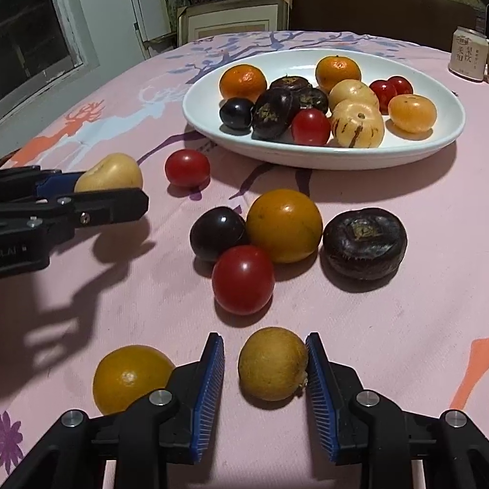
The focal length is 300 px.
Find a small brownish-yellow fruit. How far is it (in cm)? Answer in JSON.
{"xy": [272, 363], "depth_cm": 10.6}
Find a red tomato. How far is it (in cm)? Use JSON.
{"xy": [187, 168], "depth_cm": 19.1}
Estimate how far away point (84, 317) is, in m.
0.150
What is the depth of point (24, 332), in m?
0.145
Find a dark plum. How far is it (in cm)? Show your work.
Location: (215, 233)
Edge pixels: (191, 248), (242, 218)
Apparent span = √((242 - 191)² + (248 - 218)²) = 59 px
Physical span ≈ 3.0 cm
Distance = focal length · physical span / apparent span = 300 · 3.0 / 59 = 15.3 cm
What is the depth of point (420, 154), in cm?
16.2
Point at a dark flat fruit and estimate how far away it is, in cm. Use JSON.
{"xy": [364, 242], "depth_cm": 13.6}
